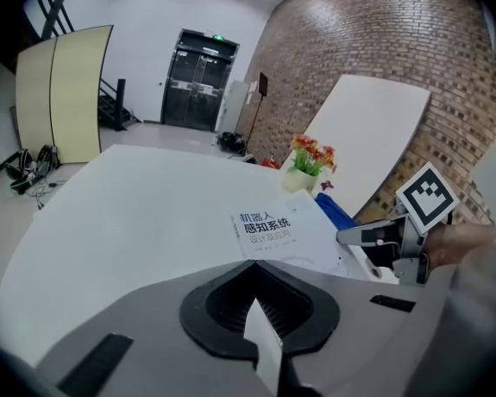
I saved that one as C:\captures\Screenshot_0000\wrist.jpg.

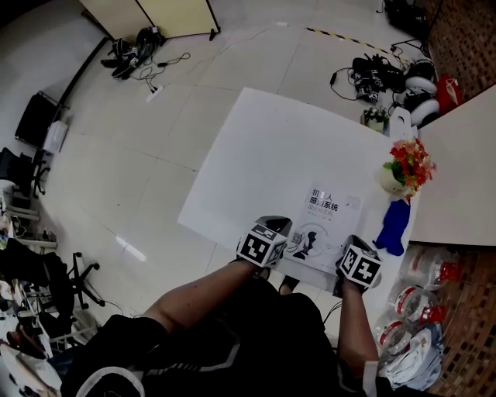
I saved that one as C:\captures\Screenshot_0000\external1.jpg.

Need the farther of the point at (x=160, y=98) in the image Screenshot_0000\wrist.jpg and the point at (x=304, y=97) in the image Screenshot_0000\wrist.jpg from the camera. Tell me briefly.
Probably the point at (x=160, y=98) in the image Screenshot_0000\wrist.jpg.
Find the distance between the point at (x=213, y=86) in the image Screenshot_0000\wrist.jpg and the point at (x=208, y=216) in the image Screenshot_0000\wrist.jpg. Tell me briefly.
Around 5.21 m, point to point.
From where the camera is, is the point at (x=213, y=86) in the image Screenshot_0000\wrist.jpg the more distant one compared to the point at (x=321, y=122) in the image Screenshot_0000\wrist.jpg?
yep
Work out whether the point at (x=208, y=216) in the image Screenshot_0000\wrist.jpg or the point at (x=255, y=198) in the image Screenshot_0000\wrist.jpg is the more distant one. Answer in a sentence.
The point at (x=255, y=198) in the image Screenshot_0000\wrist.jpg is more distant.
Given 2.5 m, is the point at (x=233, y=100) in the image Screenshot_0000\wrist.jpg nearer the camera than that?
nope
